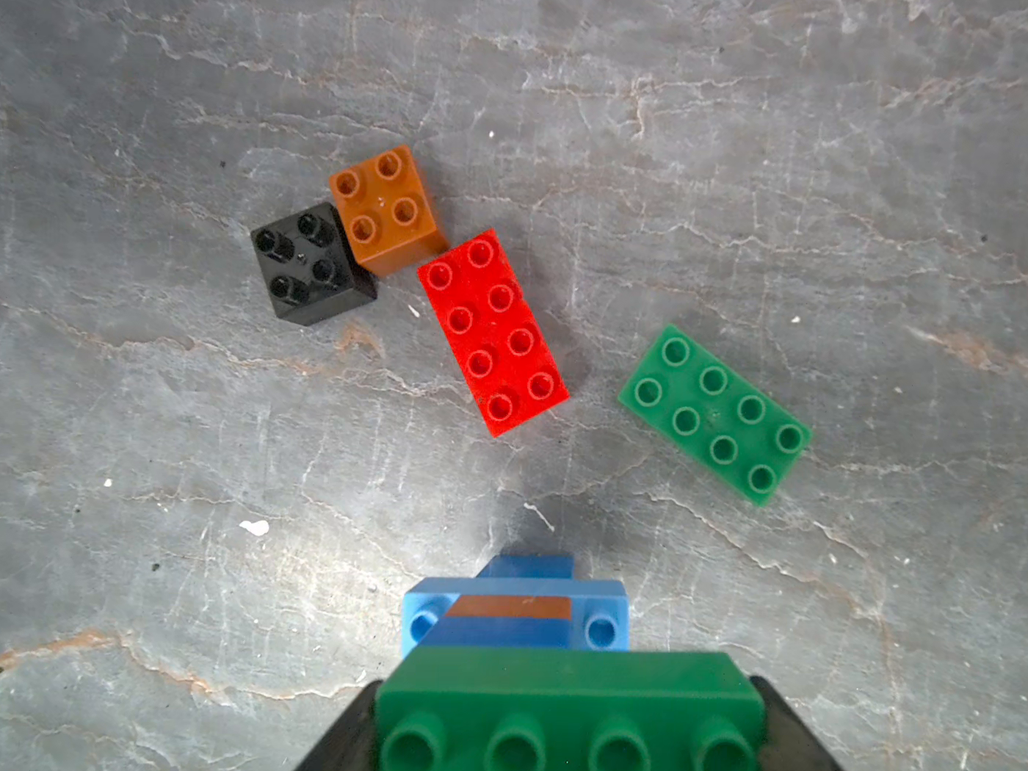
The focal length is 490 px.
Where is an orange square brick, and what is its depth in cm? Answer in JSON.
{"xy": [396, 238], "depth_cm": 17.7}
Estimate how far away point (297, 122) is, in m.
0.198
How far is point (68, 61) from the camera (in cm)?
20.1
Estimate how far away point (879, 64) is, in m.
0.189
